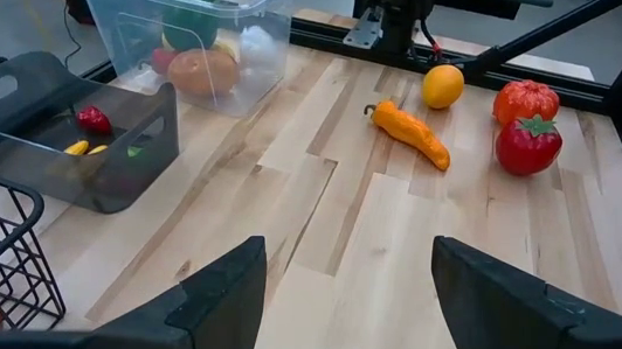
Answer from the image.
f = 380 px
[request] I want to know how far point [192, 159] is from point [605, 186]. (in mm) Reply in plain English.
[reply] Just about 501 mm.
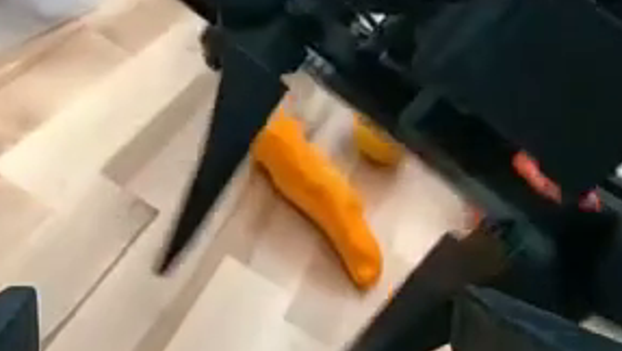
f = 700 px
[request] I want to know how far point [211, 27] is from point [540, 248]. (in mm) Reply in plain English.
[reply] Just about 116 mm.
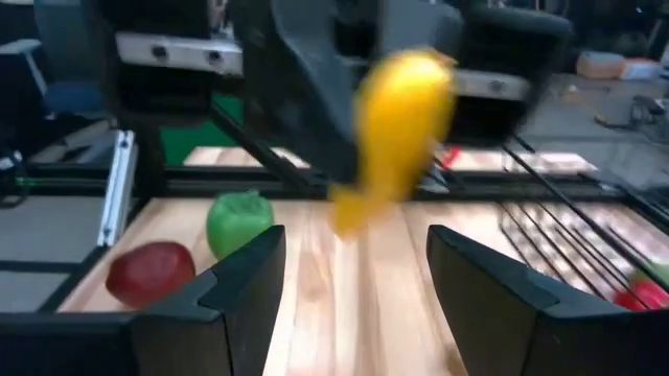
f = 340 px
[request] I want to know how far point [70, 164] is from point [387, 279]. (in mm) Reply in plain English.
[reply] Just about 541 mm.
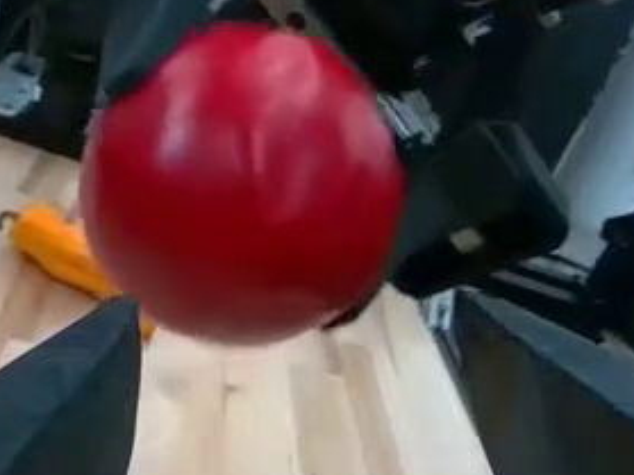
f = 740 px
[request] I want to know how far point [85, 39] is from point [562, 282]. (in mm) Reply in plain English.
[reply] Just about 545 mm.
